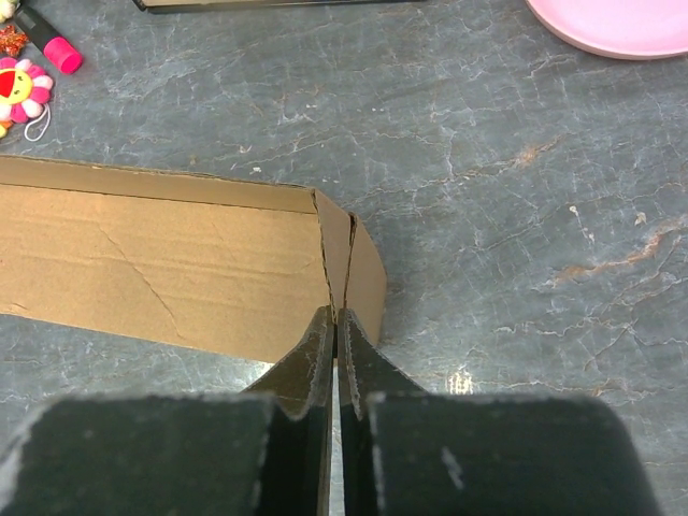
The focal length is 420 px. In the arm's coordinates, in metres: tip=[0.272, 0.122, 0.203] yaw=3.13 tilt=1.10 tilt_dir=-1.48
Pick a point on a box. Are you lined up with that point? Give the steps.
Box: pixel (160, 258)
Going straight down, the gripper lands at: (383, 338)
Offset right in the image ≈ -0.076 m
Offset up in the image ≈ 0.027 m
Image right, in the arm's axes = (cos(yaw), sin(yaw)) = (cos(3.13), sin(3.13)) = (-1.000, 0.012)
Image up, in the arm's axes = (-sin(yaw), cos(yaw)) = (-0.012, -1.000)
Move = offset right · image right + offset up · image up = -0.076 · (-1.000, 0.012) + 0.027 · (-0.012, -1.000) = (0.076, -0.028) m
Goal = tip + move = (0.272, 0.122) + (0.076, -0.028) = (0.348, 0.094) m
Length of the move = √(0.076² + (-0.028)²) = 0.081 m
Lined up (within 0.02 m)? 0.081 ≥ 0.02, so no
